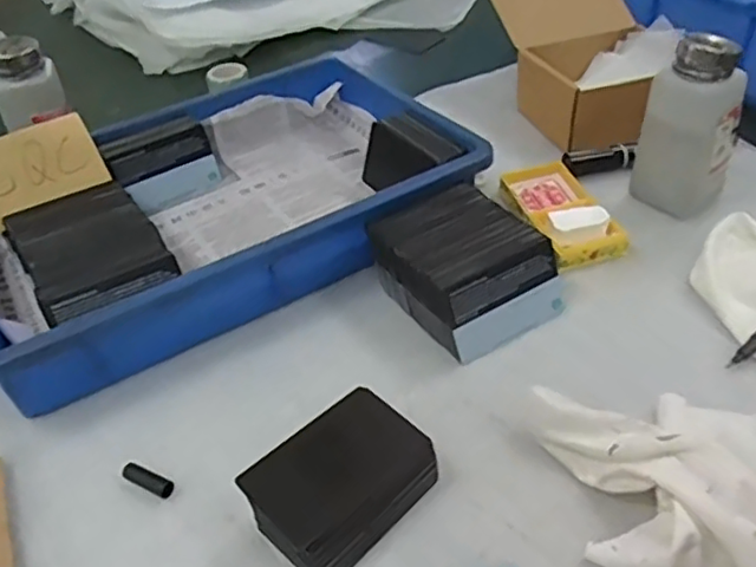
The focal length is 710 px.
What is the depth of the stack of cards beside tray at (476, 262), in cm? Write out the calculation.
Endpoints: (432, 195), (505, 342)
Real size ≈ 11.0 cm
Apparent size = sqrt((505 - 432)^2 + (342 - 195)^2) = 164 px
Depth = focal length * real size / apparent size = 710 * 11.0 / 164 = 47.6 cm
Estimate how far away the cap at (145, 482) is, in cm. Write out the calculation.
Endpoints: (123, 467), (172, 492)
Real size ≈ 3.1 cm
Apparent size = sqrt((172 - 123)^2 + (492 - 467)^2) = 55 px
Depth = focal length * real size / apparent size = 710 * 3.1 / 55 = 40.0 cm
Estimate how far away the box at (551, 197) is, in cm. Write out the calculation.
Endpoints: (526, 168), (602, 260)
Real size ≈ 9.1 cm
Apparent size = sqrt((602 - 526)^2 + (260 - 168)^2) = 119 px
Depth = focal length * real size / apparent size = 710 * 9.1 / 119 = 54.3 cm
